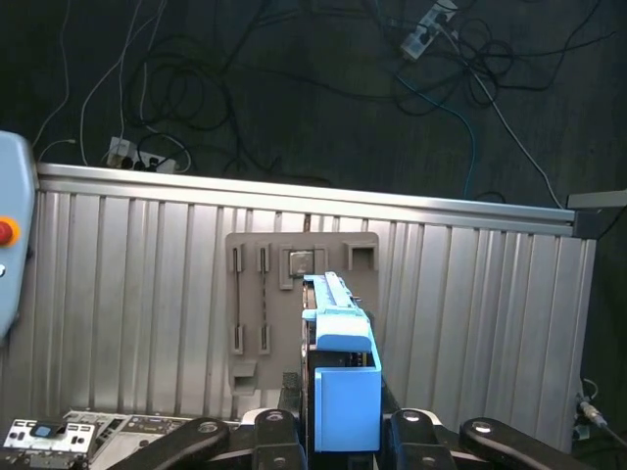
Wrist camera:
> How long would a straight line from the point at x=506, y=82 to the point at x=30, y=127 be (m)?
Looks like 1.63 m.
> Is the point at x=30, y=127 at less than 0.7 m from the camera? True or false?
False.
> In this picture, how far from the camera is the point at x=427, y=171 (m)?
Depth: 1.34 m.
